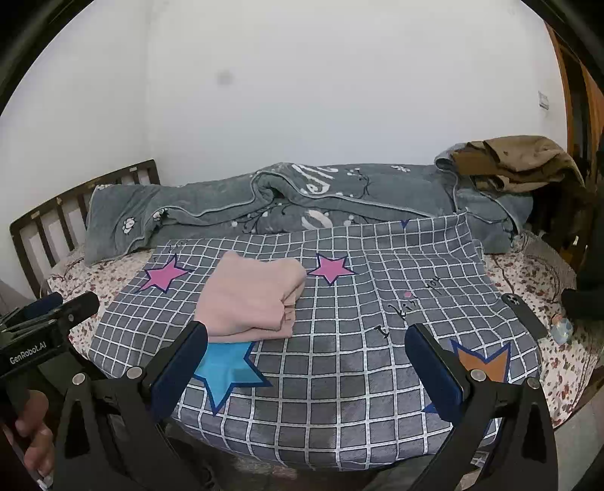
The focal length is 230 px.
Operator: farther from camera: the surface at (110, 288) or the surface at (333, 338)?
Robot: the surface at (110, 288)
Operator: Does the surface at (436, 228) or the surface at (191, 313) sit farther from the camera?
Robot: the surface at (436, 228)
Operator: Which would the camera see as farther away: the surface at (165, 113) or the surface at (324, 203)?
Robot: the surface at (165, 113)
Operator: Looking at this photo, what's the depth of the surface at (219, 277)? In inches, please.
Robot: roughly 18.3 in
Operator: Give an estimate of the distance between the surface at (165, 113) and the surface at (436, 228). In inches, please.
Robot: roughly 56.5 in
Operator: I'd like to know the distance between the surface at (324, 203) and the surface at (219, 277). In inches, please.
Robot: roughly 15.7 in
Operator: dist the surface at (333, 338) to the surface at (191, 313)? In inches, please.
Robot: roughly 11.7 in
